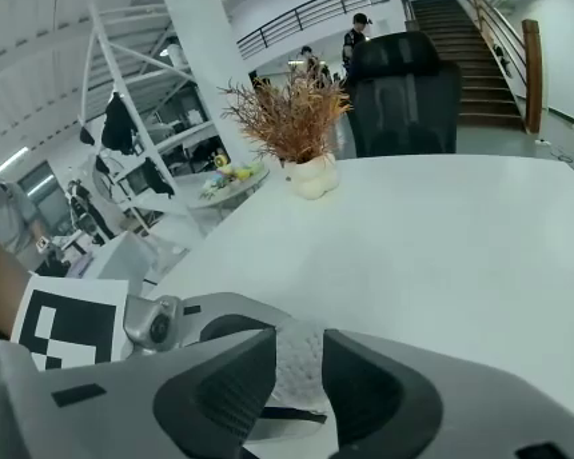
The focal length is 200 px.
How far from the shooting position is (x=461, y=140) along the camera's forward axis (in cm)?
144.6

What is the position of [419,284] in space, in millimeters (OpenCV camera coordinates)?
(150, 64, 198)

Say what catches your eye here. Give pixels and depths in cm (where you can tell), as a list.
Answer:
- white dotted lid [297, 366]
- black chair [402, 99]: 65.1 cm

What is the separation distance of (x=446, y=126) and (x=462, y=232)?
669 millimetres

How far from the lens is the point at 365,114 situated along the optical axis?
2.502 feet

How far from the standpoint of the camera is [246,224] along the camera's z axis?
43.6 centimetres

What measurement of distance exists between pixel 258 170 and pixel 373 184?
2.726 ft

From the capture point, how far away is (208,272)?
343 mm

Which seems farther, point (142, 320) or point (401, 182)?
point (401, 182)

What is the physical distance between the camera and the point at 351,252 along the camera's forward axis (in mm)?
274

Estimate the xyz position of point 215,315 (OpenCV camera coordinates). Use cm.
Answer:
(-6.0, 7.1, 15.7)

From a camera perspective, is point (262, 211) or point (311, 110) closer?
point (311, 110)

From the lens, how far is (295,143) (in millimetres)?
340

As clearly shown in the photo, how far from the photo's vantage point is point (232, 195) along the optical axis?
0.906 meters

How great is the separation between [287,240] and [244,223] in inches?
5.42

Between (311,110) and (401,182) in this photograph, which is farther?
(401,182)

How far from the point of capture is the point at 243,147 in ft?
4.108

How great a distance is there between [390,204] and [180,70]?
59.35 inches
